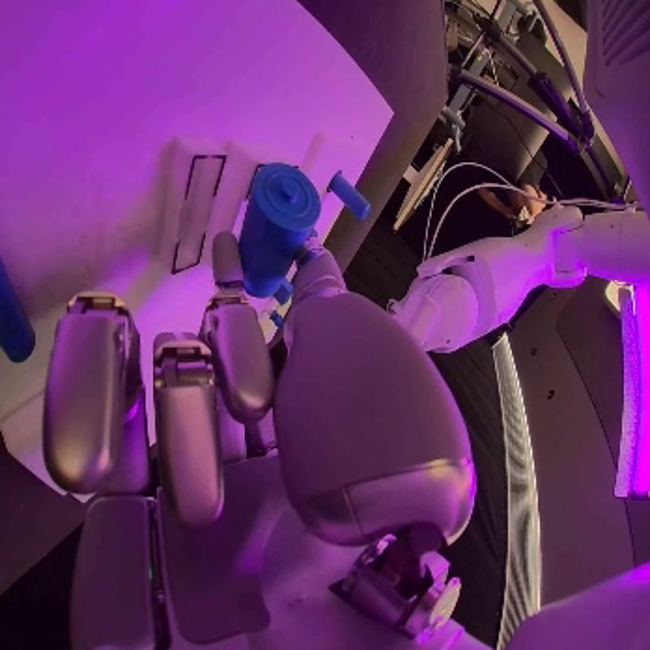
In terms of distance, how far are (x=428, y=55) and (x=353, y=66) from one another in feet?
0.65

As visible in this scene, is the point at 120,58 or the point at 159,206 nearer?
the point at 120,58

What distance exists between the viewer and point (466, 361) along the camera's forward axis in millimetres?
2156

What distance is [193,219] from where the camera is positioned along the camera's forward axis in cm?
11.0

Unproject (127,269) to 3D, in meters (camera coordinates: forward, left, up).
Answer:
(0.098, 0.098, 0.021)

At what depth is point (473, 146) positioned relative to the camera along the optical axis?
47.80 inches

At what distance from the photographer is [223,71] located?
3.10 inches

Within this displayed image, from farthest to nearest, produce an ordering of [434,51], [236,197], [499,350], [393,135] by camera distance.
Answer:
[499,350] > [393,135] > [434,51] > [236,197]

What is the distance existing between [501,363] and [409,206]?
2103 millimetres

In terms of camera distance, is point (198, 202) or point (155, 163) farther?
point (198, 202)

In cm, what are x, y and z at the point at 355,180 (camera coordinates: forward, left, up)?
(30.4, -4.3, 14.9)

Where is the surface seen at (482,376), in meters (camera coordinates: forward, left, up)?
(2.279, -1.598, -0.422)

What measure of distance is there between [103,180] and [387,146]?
1.256ft

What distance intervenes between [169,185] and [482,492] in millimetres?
2098

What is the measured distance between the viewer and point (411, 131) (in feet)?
1.37

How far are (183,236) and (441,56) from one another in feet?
1.43

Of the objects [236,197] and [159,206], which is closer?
[159,206]

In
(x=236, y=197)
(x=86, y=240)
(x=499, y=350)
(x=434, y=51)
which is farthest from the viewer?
(x=499, y=350)

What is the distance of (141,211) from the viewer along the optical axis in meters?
0.09

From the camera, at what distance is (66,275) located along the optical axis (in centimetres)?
6.7

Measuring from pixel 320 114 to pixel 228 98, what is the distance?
0.289 feet

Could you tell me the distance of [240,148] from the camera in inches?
4.60

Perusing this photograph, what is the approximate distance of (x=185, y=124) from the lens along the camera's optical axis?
0.08 metres
